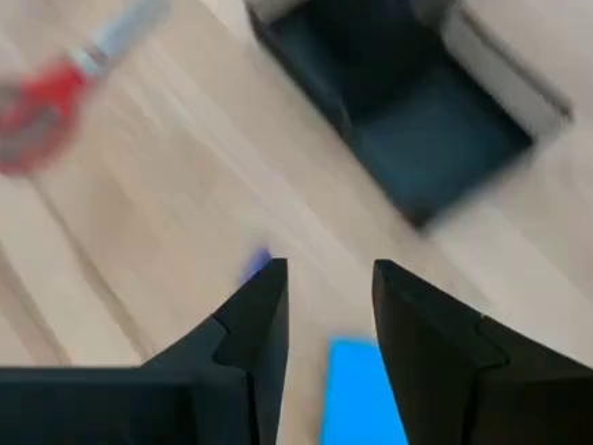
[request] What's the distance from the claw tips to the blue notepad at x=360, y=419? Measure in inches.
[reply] ~7.5 inches
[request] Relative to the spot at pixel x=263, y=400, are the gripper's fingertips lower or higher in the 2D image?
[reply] higher
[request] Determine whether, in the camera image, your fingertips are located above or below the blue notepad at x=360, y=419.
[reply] above
